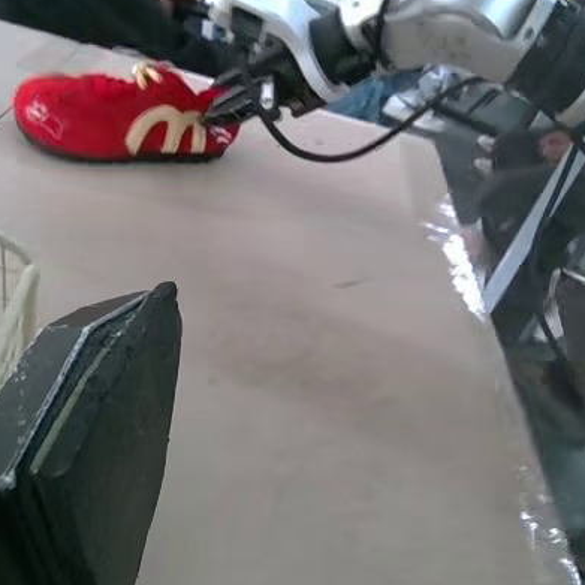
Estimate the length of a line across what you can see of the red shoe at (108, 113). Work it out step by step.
Actual size ≈ 13.0 cm
Opposite edges: (15, 115), (202, 112)
Apparent size = √((202 − 15)² + (115 − 112)²) = 187 px
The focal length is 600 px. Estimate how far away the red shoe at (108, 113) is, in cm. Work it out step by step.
Distance from the camera = focal length × actual size / apparent size = 600 × 13.0 / 187 = 41.7 cm
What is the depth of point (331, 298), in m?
0.38
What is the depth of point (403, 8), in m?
0.34
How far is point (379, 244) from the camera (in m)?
0.44
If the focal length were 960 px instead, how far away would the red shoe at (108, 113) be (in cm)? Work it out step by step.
Distance from the camera = focal length × actual size / apparent size = 960 × 13.0 / 187 = 66.7 cm
